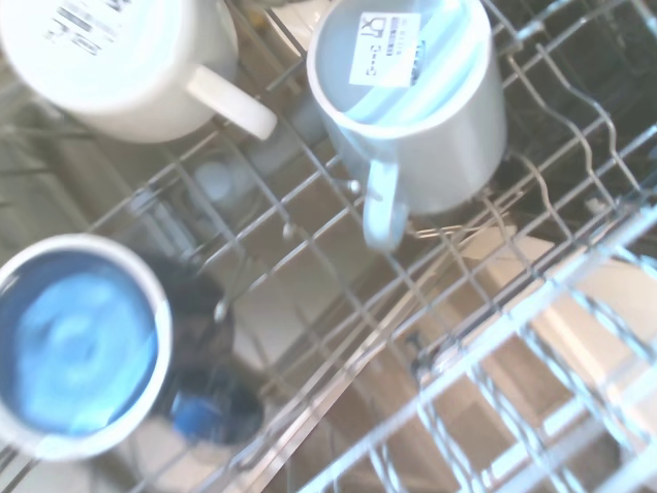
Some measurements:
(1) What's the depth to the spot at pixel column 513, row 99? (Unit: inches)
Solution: 14.6 in.
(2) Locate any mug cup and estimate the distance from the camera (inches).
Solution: column 80, row 343, 10.8 in
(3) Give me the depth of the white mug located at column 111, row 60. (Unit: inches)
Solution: 11.3 in.
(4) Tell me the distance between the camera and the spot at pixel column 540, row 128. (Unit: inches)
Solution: 14.7 in.
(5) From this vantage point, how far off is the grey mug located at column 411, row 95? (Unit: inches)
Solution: 10.3 in.
